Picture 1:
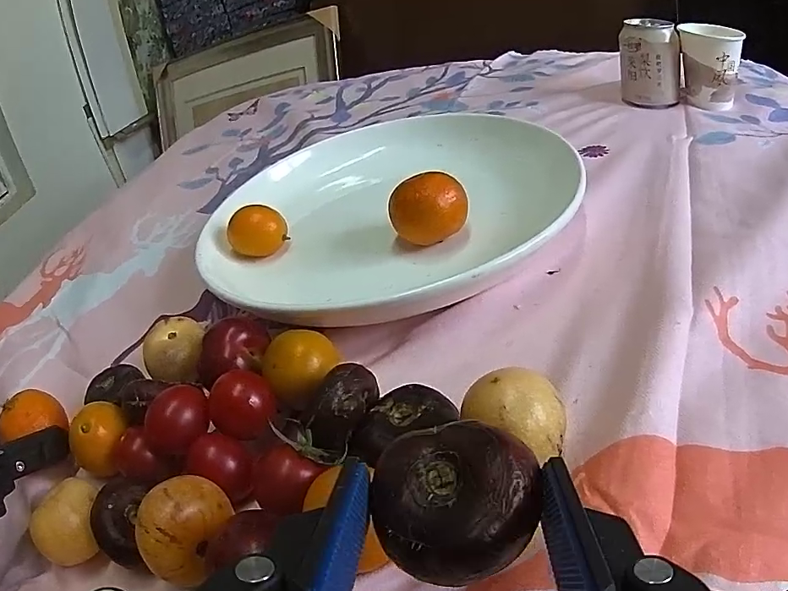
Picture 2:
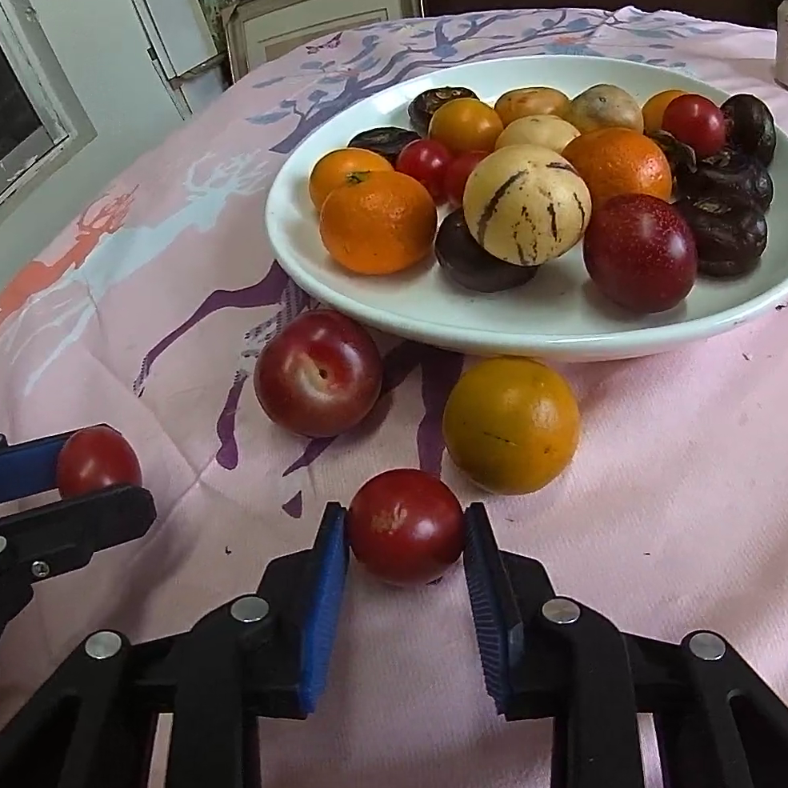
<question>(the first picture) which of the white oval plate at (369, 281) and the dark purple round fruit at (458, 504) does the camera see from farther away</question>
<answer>The white oval plate is the more distant one.</answer>
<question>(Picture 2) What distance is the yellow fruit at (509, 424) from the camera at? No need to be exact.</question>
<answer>The yellow fruit at (509, 424) sits about 0.12 metres away.</answer>
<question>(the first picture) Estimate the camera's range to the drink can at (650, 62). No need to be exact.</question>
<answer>Roughly 0.44 metres.</answer>
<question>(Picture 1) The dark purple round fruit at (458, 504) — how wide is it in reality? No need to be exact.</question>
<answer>Roughly 0.04 metres.</answer>
